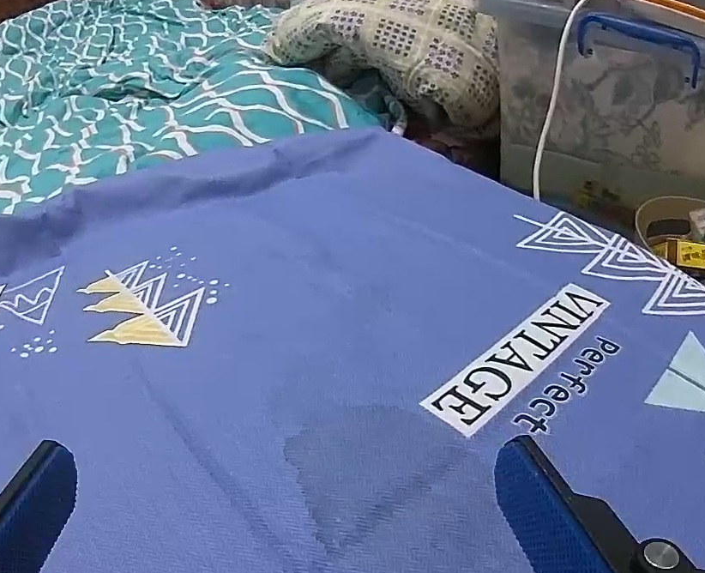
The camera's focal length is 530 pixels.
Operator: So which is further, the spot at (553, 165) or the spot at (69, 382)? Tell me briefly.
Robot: The more distant is the spot at (553, 165).
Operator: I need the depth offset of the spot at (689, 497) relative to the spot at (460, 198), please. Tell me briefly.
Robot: Around -0.286 m, I think.
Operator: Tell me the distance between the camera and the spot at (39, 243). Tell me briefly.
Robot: Depth: 0.463 m.
